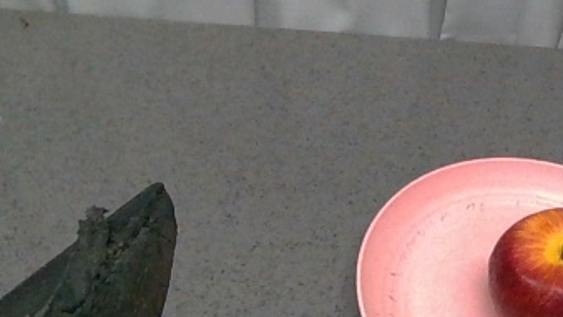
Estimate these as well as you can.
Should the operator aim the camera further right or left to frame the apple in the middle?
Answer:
right
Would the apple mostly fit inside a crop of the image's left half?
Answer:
no
